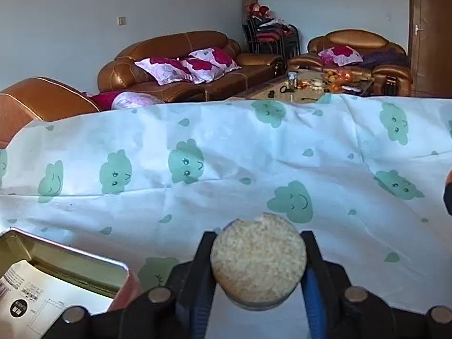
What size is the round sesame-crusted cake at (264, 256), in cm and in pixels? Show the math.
Physical span ≈ 3.3 cm
Edge pixels: (221, 288), (298, 232)
Apparent span = √((298 - 221)² + (288 - 232)²) = 95 px
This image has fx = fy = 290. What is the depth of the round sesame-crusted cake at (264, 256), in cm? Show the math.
Depth = focal length · physical span / apparent span = 290 · 3.3 / 95 = 10.1 cm
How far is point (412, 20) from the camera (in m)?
3.386
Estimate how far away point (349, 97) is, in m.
0.393
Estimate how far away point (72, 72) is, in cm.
207.1
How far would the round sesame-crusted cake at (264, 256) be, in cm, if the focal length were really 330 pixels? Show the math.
Depth = focal length · physical span / apparent span = 330 · 3.3 / 95 = 11.5 cm
